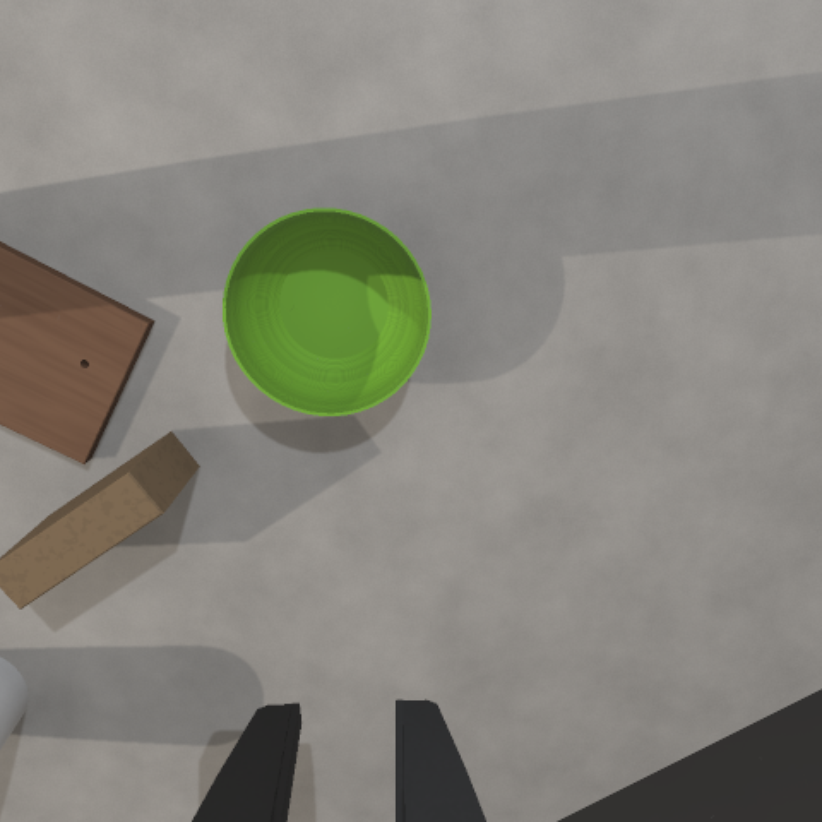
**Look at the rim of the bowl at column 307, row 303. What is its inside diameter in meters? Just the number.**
0.084

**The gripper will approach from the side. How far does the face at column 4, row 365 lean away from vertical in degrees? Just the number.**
90

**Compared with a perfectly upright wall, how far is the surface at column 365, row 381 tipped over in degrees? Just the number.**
28

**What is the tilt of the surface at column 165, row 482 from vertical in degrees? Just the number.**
0

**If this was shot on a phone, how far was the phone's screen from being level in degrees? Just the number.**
15

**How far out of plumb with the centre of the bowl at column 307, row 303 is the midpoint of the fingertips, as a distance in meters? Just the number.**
0.040

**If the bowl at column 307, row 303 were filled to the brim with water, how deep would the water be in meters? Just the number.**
0.038

